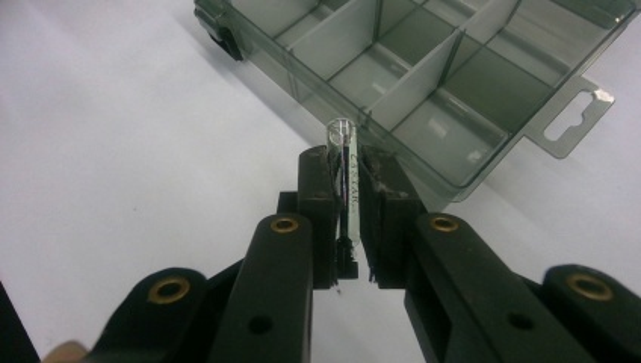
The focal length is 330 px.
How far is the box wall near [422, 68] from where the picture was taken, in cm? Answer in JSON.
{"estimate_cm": 14.7}
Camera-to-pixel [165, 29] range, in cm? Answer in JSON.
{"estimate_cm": 21.6}
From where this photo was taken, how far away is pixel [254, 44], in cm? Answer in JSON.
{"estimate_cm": 16.8}
